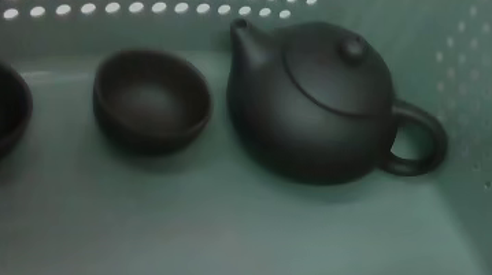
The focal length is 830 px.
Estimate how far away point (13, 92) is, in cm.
32.1
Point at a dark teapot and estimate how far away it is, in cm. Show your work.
Position in the image: (320, 108)
Opposite edges: (228, 98), (416, 107)
Span in pixels = sqrt((416 - 228)**2 + (107 - 98)**2) = 188 px
Actual span ~ 8.6 cm
Depth = focal length * actual span / span in pixels = 830 * 8.6 / 188 = 38.0 cm
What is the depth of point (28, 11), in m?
0.326
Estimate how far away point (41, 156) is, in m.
0.332
